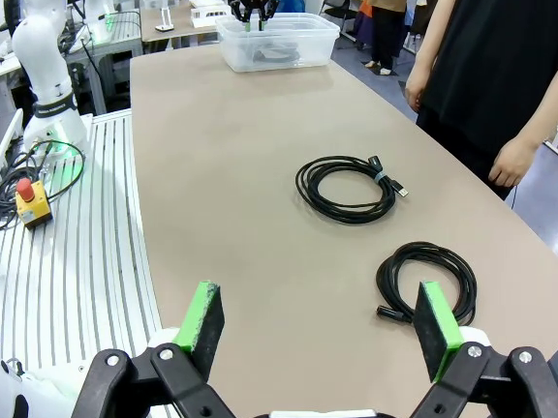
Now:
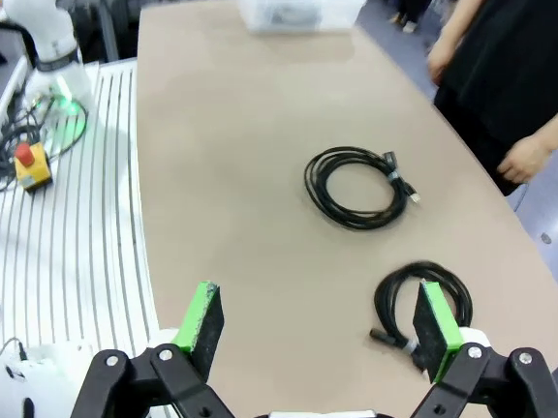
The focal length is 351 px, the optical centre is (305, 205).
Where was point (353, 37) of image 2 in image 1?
[330, 70]
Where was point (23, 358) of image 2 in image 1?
[22, 374]
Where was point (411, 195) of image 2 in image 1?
[398, 191]
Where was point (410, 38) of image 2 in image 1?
[386, 80]
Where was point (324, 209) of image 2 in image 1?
[318, 209]
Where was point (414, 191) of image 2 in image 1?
[401, 186]
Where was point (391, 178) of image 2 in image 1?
[378, 178]
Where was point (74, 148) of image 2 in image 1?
[72, 188]
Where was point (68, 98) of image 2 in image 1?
[65, 143]
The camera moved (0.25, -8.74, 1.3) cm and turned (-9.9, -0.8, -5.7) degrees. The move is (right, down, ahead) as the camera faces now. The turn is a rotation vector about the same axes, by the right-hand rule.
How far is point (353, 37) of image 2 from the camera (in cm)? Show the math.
In image 1: (330, 70)
Lens distortion: too large to triangulate
Depth: about 85.9 cm
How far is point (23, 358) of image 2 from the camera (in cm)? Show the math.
In image 1: (22, 374)
Lens distortion: too large to triangulate
Depth: about 37.8 cm
